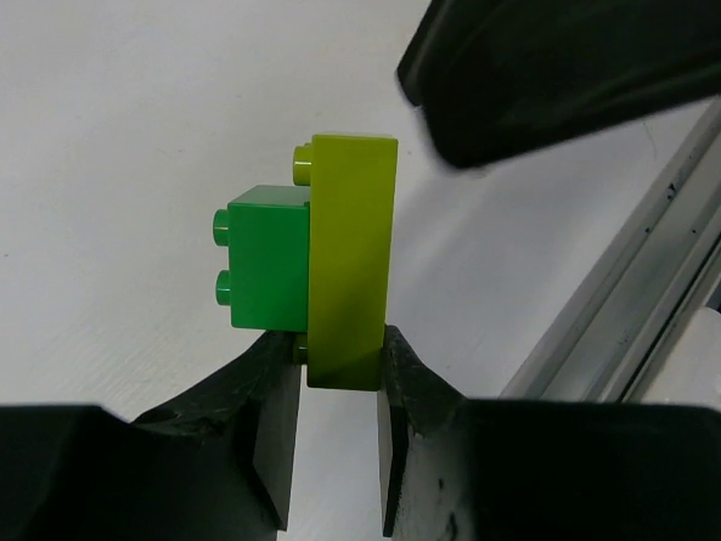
Input: I'd like the distance from the camera to the spot at (20, 375).
[a] 165 millimetres
[b] 241 millimetres
[c] 511 millimetres
[d] 351 millimetres
Output: b
Input: Depth estimate for the spot at (103, 195), please.
[a] 172 millimetres
[b] 273 millimetres
Output: b
Input: Need depth of the spot at (600, 139) from the camera.
[a] 654 millimetres
[b] 331 millimetres
Output: b
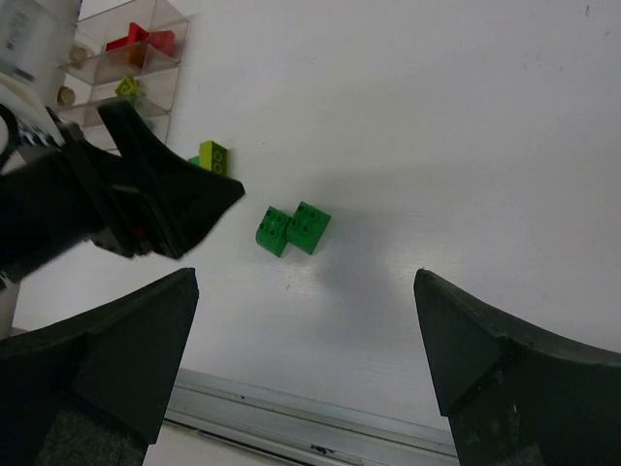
Input: I'd like the distance from the camera to the spot at (381, 315).
[a] 360 millimetres
[b] 215 millimetres
[c] 77 millimetres
[d] 129 millimetres
Output: a
Input: Depth estimate for the spot at (571, 282), please.
[a] 295 millimetres
[b] 568 millimetres
Output: a
Input: Need depth of the spot at (558, 94) from the camera.
[a] 70 millimetres
[b] 325 millimetres
[c] 151 millimetres
Output: b
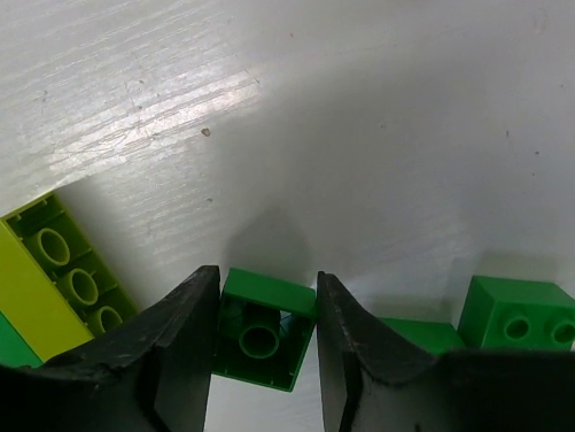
Input: I'd like the distance from the camera to the spot at (553, 18).
[a] 38 millimetres
[b] 72 millimetres
[c] 20 millimetres
[d] 139 millimetres
Output: d
Input: Depth estimate for the spot at (204, 17), please.
[a] 83 millimetres
[b] 231 millimetres
[c] 138 millimetres
[d] 385 millimetres
Output: c
Input: Need depth of the spot at (543, 135) from the camera.
[a] 233 millimetres
[b] 149 millimetres
Output: b
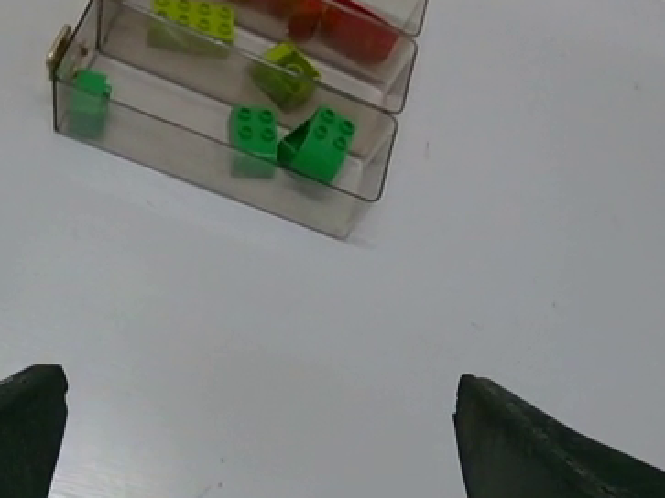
Input: I'd like the distance from the camera to the spot at (149, 323).
[a] 461 millimetres
[b] 726 millimetres
Output: a
Input: Depth estimate for the spot at (499, 83), please.
[a] 670 millimetres
[b] 1154 millimetres
[c] 3421 millimetres
[d] 1987 millimetres
Output: a
Input: Need depth of the spot at (8, 359) from the camera.
[a] 421 millimetres
[b] 679 millimetres
[c] 1096 millimetres
[d] 1769 millimetres
Output: a
